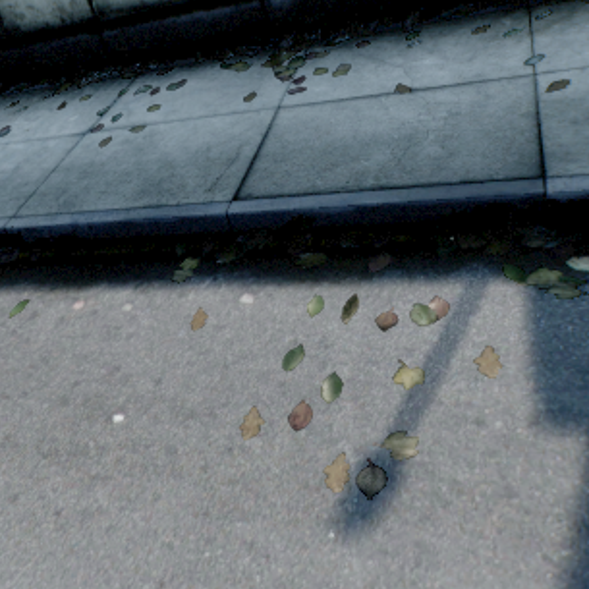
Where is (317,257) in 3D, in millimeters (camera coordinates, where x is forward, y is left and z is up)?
(3833, -124, 213)

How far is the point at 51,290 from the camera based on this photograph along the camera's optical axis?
417cm

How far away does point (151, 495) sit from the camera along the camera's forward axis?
2720 millimetres

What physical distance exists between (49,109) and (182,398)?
4.58 meters

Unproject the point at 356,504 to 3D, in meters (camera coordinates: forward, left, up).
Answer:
(2.51, -0.24, -0.87)

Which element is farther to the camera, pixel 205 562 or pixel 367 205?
pixel 367 205

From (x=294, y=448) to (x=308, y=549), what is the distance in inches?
19.3

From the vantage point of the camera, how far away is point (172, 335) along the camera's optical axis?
355 cm

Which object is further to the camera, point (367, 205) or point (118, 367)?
point (367, 205)

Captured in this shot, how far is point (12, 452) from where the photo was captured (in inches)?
121

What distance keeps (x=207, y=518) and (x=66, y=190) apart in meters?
3.25

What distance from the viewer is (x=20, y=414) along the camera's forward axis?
3291 millimetres

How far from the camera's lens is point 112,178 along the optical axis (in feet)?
15.8

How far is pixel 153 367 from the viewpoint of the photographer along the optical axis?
337cm

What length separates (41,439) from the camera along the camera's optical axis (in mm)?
3114

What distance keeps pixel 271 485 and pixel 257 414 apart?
1.36 feet

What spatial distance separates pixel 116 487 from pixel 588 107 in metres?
3.60

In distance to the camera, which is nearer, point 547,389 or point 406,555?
point 406,555

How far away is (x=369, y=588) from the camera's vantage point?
2.24m

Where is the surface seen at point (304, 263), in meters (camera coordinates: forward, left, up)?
(3.82, -0.04, 0.18)

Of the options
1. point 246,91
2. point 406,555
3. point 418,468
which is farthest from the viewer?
point 246,91

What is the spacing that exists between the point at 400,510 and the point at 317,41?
4882 millimetres

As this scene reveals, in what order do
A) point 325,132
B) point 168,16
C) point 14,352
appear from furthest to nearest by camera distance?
point 168,16 > point 325,132 > point 14,352
